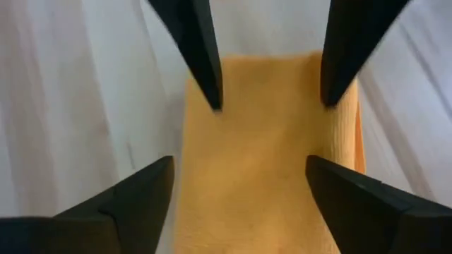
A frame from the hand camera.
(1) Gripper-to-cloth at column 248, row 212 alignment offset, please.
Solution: 0.1 inches right, 1.1 inches down
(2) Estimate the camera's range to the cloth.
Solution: 4.6 inches
